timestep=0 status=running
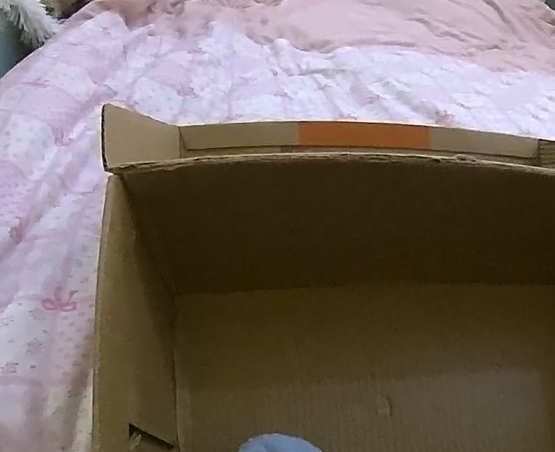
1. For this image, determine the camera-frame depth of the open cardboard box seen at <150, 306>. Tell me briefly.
Approximately 18.3cm.
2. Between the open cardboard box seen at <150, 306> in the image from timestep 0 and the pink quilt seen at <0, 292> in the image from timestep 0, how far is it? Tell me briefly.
Just about 16.9cm.
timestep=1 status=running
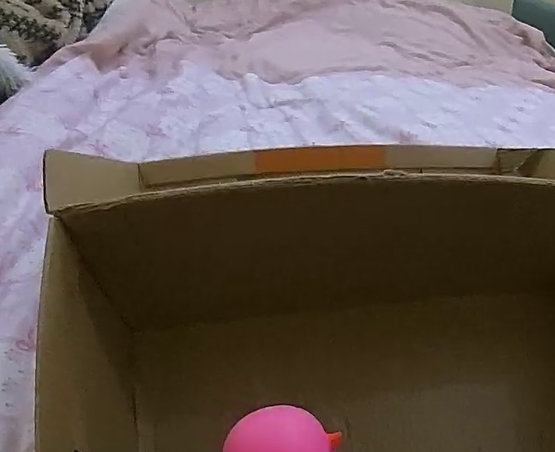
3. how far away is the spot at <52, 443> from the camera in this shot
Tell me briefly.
Estimated at 11.8cm.
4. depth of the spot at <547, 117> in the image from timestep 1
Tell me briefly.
73.3cm or so.
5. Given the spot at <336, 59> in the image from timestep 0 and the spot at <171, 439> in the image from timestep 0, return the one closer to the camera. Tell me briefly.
the spot at <171, 439> in the image from timestep 0
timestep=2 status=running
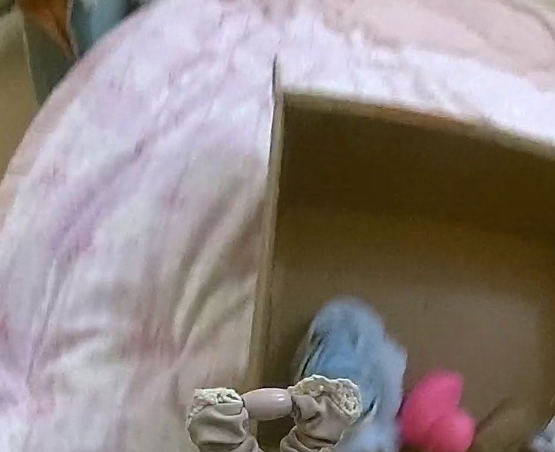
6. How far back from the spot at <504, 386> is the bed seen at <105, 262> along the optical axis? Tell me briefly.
Roughly 5.4cm.
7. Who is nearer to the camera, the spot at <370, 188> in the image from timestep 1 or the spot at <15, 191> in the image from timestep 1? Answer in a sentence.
I'd say the spot at <370, 188> in the image from timestep 1.
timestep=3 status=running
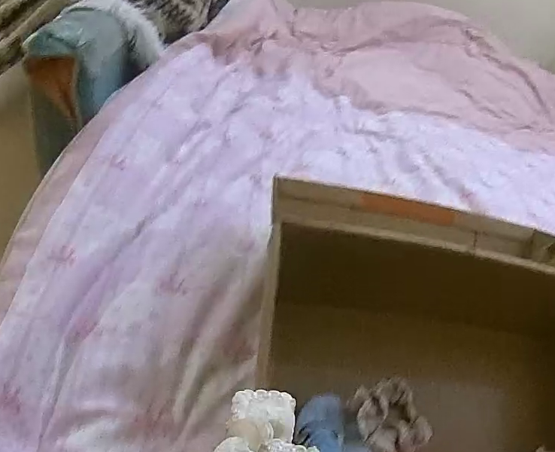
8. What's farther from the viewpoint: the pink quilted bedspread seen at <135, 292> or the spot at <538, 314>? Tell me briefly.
The pink quilted bedspread seen at <135, 292>.
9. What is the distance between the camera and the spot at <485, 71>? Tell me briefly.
It's roughly 126.5cm from the lens.
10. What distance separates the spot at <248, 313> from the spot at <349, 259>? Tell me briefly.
Roughly 13.4cm.
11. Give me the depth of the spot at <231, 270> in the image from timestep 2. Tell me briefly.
Around 34.3cm.
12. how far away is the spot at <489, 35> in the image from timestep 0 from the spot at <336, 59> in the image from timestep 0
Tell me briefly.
About 55.2cm apart.
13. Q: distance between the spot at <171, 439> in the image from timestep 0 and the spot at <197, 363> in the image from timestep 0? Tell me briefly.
About 4.2cm, straight-line.
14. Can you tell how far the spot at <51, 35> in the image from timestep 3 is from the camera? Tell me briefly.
It's about 44.2cm away.
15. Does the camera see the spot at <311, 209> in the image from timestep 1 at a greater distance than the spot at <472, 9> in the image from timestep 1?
No.
